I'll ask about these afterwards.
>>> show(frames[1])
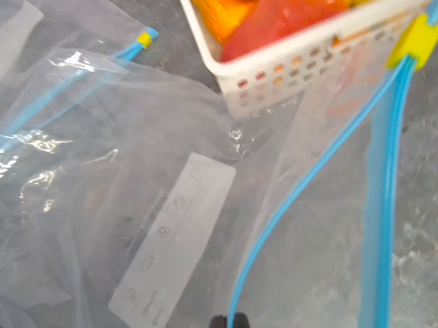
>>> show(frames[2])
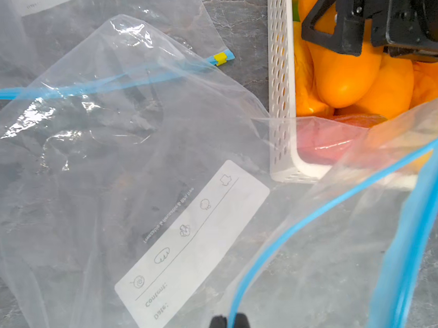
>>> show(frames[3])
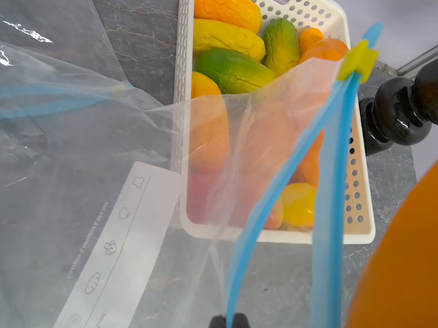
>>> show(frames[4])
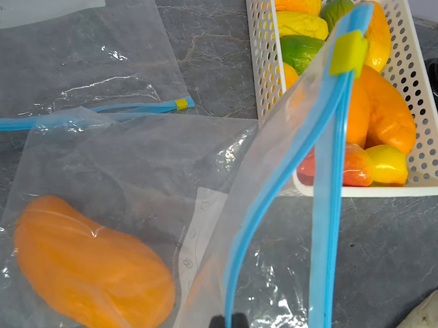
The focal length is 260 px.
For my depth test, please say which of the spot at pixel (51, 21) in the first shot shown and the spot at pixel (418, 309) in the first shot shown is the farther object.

the spot at pixel (51, 21) in the first shot shown

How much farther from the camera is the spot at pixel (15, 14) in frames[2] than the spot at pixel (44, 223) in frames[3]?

56 mm

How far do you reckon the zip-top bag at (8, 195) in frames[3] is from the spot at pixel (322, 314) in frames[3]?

274 mm

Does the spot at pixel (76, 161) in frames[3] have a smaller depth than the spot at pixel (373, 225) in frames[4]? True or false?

true

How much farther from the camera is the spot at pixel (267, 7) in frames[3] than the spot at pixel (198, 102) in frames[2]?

96 mm

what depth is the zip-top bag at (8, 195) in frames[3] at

240 mm

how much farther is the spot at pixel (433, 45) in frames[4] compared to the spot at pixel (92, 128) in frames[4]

271 mm

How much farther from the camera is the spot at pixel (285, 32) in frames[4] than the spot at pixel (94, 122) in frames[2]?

101 mm

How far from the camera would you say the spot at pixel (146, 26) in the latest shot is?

361 mm

